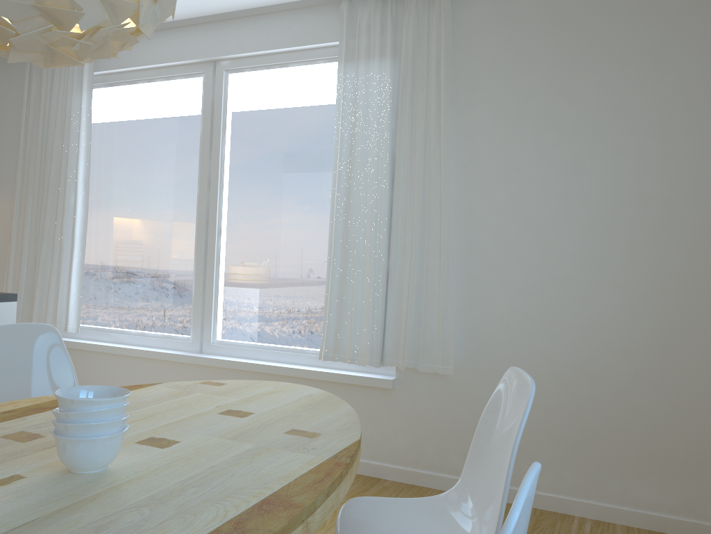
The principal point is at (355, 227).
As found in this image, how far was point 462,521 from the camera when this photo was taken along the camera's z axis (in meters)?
1.71

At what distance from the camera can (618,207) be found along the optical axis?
9.68 ft

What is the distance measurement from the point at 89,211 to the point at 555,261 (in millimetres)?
3288

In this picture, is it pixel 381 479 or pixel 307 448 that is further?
pixel 381 479

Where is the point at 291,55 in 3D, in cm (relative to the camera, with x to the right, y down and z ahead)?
(-40, -107, 383)

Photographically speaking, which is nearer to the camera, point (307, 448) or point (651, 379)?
point (307, 448)

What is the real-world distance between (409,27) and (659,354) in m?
2.09

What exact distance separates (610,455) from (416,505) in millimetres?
1510

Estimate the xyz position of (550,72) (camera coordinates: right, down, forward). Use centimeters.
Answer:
(99, -79, 312)

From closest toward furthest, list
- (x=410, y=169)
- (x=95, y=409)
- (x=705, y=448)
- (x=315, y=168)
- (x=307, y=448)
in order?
(x=95, y=409) → (x=307, y=448) → (x=705, y=448) → (x=410, y=169) → (x=315, y=168)

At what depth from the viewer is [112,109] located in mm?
4465

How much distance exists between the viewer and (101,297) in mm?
4401

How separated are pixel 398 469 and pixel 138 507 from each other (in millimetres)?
2427

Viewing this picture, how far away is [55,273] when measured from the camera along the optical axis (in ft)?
14.2

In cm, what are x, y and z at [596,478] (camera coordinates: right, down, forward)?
(114, 119, 292)

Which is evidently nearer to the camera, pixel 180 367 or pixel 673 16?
pixel 673 16

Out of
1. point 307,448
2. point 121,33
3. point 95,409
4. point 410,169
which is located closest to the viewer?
point 95,409

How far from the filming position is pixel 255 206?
12.8 feet

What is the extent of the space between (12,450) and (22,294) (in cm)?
348

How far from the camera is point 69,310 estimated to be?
4.26 meters

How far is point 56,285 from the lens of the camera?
4.31 meters

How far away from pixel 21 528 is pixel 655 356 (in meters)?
2.67

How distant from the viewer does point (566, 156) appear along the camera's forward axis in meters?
3.06
